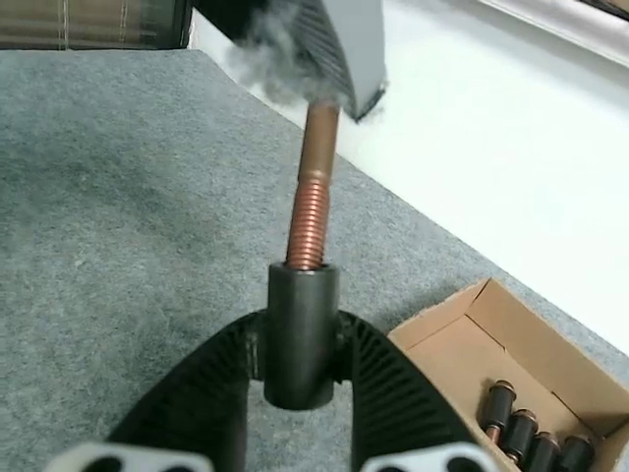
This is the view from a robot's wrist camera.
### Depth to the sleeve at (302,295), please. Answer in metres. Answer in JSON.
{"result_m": 0.114}

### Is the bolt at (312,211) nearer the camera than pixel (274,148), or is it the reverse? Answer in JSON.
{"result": "bolt at (312,211)"}

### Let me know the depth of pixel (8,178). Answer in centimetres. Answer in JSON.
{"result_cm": 39.7}

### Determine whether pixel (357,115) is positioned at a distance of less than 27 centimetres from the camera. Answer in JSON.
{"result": true}

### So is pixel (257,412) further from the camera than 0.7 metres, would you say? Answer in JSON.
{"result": false}

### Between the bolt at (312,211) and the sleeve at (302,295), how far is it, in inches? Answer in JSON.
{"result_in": 0.9}

